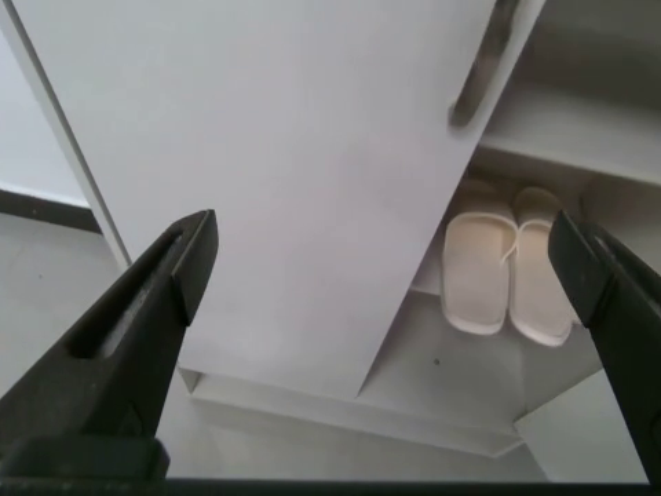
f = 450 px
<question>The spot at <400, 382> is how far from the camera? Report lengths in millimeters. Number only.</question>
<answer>565</answer>
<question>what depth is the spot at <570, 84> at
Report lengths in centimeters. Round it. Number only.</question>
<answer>33</answer>
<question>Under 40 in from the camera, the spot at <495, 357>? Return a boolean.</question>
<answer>True</answer>
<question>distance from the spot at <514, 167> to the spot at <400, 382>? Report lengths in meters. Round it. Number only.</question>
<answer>0.30</answer>
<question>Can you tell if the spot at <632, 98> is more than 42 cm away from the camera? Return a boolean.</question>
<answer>False</answer>
